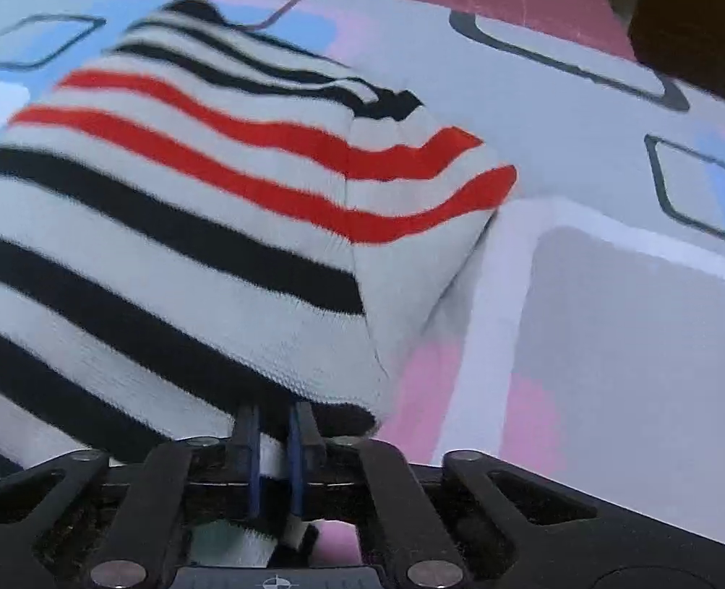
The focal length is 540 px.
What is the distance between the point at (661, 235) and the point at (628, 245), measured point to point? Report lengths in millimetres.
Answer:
Roughly 37 millimetres.
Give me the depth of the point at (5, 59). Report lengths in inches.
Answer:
The point at (5, 59) sits about 14.3 inches away.
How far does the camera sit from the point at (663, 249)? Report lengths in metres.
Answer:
Depth: 0.303 metres.
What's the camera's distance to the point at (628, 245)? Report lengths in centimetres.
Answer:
Roughly 30.0 centimetres from the viewpoint.
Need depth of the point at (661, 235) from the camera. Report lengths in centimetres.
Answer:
Its depth is about 31.2 centimetres.
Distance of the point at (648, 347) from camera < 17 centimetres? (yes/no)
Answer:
No.
